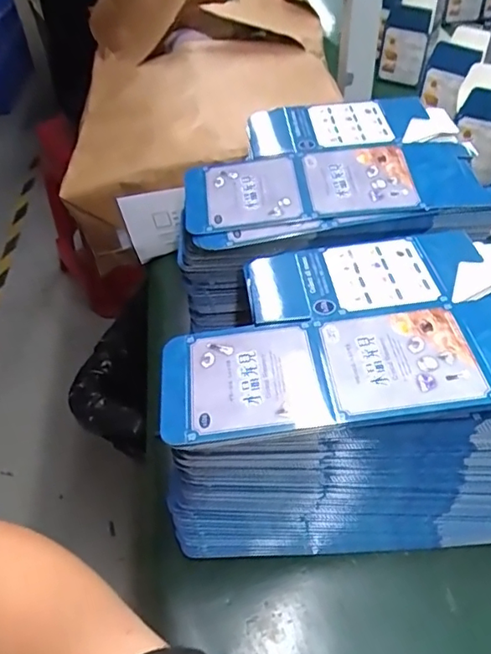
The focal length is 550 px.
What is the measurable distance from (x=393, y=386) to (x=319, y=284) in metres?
0.10

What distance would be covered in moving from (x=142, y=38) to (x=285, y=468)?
621 millimetres

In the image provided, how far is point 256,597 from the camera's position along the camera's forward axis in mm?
378

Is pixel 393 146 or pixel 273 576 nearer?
pixel 273 576

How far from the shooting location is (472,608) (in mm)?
364

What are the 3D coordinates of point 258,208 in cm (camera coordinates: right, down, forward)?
(1.0, -9.2, 42.6)

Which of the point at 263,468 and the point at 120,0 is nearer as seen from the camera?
the point at 263,468

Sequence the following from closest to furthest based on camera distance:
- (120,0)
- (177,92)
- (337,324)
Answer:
(337,324), (177,92), (120,0)

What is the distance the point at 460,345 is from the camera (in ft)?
1.05

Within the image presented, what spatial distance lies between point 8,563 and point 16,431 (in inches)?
44.29

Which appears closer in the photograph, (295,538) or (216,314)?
(295,538)

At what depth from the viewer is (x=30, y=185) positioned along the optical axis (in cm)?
192.6

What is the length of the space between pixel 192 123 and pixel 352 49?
249mm

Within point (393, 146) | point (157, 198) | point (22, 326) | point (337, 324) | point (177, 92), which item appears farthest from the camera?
point (22, 326)

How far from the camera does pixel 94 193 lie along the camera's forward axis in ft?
1.90

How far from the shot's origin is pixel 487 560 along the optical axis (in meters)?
0.38

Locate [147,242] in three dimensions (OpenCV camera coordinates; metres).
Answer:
(-0.109, -0.094, 0.614)

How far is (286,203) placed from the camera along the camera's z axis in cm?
42.3

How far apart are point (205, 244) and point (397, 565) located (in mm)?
269

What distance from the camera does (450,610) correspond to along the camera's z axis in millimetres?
364

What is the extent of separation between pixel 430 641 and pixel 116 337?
0.57m

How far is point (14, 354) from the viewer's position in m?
1.46

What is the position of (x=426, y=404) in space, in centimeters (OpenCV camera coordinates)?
(9.9, 4.2, 29.8)
